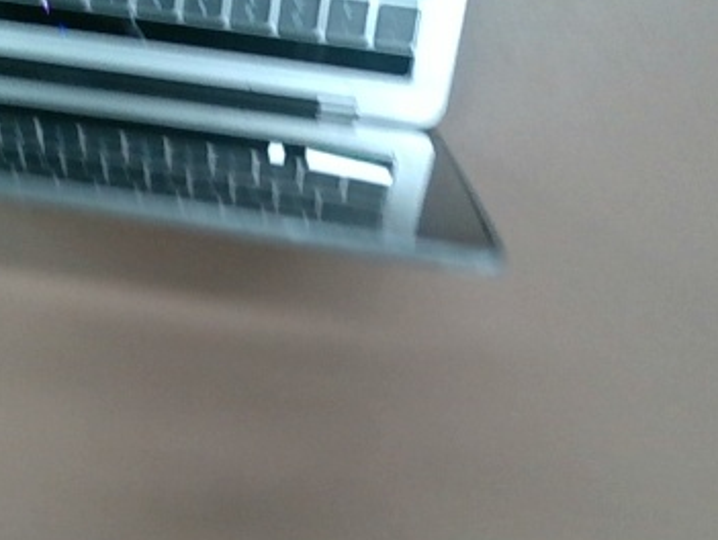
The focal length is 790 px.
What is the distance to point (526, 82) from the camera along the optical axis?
323 millimetres

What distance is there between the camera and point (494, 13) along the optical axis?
1.046 feet

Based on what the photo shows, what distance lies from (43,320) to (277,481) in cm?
12.8

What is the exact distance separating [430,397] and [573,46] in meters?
0.152

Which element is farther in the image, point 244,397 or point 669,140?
point 244,397

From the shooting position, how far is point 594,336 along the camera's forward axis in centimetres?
33.9

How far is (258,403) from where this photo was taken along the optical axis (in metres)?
0.347

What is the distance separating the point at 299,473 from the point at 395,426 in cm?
4.9

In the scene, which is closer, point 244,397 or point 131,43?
point 131,43

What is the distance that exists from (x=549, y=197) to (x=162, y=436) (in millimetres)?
197

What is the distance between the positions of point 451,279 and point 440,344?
29 mm

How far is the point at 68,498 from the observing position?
1.171ft

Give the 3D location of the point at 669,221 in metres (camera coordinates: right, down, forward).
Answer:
(0.124, -0.018, 0.331)

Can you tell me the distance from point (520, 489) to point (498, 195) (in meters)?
0.130

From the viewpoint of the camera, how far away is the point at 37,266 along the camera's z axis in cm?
33.8

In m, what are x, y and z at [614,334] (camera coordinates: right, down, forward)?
(0.106, 0.028, 0.339)

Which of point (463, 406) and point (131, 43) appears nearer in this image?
point (131, 43)

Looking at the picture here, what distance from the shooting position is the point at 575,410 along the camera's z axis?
0.345m

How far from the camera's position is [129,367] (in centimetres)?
34.5

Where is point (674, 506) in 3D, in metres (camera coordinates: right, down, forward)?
(0.138, 0.104, 0.351)

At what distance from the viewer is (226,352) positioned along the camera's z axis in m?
0.343
